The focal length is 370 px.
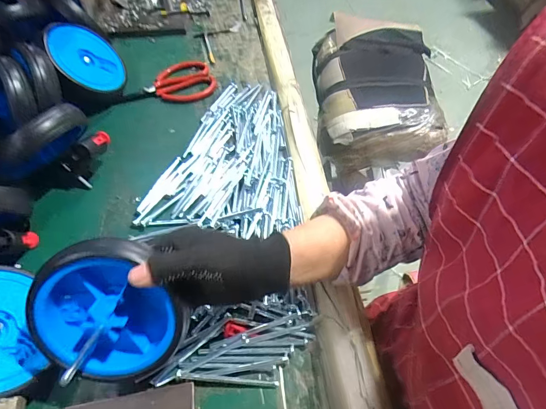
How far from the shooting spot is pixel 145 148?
1.956 feet

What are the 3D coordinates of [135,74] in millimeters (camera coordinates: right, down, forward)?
(-250, -238, 689)

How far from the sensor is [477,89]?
1.670m

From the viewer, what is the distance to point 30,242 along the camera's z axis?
1.590 ft

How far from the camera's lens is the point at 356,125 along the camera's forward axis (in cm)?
81.1

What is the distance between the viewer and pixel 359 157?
83.3 cm

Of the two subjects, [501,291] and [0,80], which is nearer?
[501,291]

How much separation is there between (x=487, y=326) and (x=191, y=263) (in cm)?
22.0

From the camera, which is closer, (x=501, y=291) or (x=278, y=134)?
(x=501, y=291)

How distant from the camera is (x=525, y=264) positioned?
213 mm

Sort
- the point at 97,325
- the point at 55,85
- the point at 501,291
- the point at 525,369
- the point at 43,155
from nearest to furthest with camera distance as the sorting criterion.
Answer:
1. the point at 525,369
2. the point at 501,291
3. the point at 97,325
4. the point at 43,155
5. the point at 55,85

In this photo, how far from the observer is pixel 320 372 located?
14.79 inches

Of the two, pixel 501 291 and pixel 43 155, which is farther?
pixel 43 155

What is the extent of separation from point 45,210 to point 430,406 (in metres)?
0.516

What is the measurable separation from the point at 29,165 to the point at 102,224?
0.395 feet

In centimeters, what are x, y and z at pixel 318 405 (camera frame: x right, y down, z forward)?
(4.5, 19.7, 36.0)

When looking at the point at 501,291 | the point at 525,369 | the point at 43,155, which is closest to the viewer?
the point at 525,369

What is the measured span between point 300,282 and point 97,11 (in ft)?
2.507

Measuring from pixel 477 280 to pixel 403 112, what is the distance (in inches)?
24.94

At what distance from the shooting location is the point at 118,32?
31.15 inches

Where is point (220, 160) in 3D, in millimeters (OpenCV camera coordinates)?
(-75, -64, 541)

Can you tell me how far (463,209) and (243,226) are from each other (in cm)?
27.7

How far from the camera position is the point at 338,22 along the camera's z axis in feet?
3.202
